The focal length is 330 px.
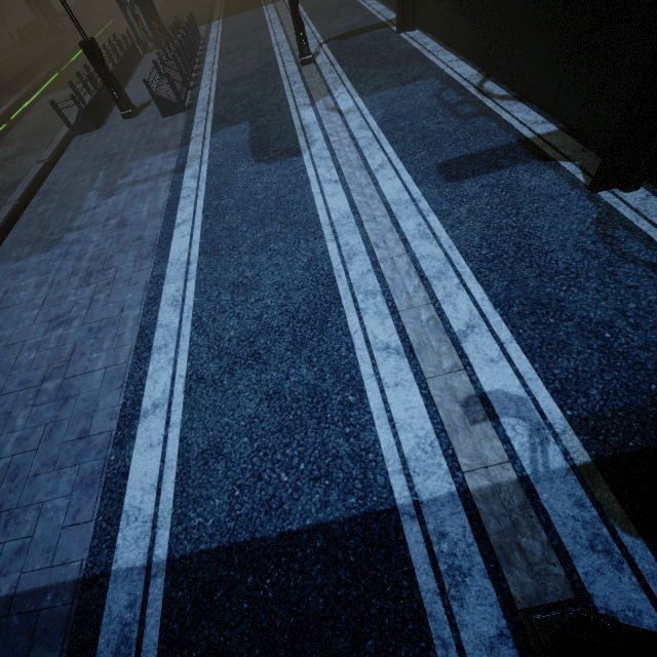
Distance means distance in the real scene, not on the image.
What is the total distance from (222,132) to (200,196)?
370 cm

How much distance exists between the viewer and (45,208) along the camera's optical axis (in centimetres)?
1013

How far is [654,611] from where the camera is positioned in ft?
9.62

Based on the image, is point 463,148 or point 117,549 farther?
point 463,148

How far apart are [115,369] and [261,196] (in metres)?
5.10

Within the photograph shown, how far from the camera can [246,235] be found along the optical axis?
735cm

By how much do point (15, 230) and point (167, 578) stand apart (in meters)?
11.0

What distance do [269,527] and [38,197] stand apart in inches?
510

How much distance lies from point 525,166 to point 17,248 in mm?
12864

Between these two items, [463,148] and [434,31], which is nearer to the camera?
[463,148]

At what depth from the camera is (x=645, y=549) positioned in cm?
317

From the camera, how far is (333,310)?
18.5ft

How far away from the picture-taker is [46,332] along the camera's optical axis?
265 inches

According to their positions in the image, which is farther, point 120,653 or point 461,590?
point 120,653

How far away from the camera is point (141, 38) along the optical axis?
19516 millimetres

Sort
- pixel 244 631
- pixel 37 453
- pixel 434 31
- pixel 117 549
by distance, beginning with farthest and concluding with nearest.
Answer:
pixel 434 31
pixel 37 453
pixel 117 549
pixel 244 631

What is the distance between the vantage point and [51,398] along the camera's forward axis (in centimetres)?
569

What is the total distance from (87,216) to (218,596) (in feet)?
33.2

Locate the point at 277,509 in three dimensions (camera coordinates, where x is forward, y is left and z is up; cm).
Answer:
(400, 62, -220)

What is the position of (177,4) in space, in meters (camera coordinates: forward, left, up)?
(29.52, 13.60, 29.10)

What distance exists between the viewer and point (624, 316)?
4574 millimetres

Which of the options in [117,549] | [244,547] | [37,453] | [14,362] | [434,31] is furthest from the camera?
[434,31]

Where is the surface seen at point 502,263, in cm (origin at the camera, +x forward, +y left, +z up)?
(553, -293, 110)
